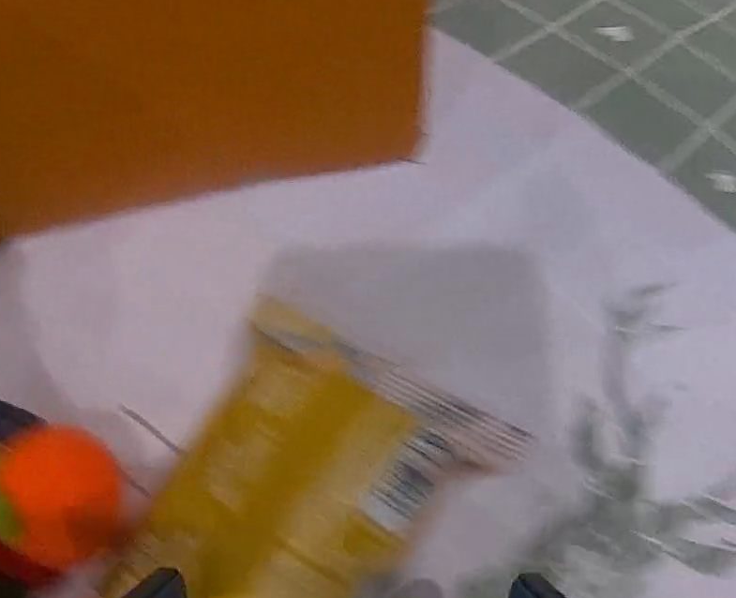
(1) Q: distance between pixel (197, 201) and pixel (325, 540)? Give it in cm.
Solution: 15.1 cm
(2) Need the closer of pixel (120, 197) and pixel (646, 104) to the camera.
Solution: pixel (120, 197)
(3) Tell me if pixel (482, 120) is farther away than pixel (325, 540).
Solution: yes
(4) At what distance from the camera does pixel (644, 121) appear? Give it in cm.
Solution: 28.3 cm
(5) Range to pixel (373, 213)? Give it in cm.
Solution: 25.4 cm
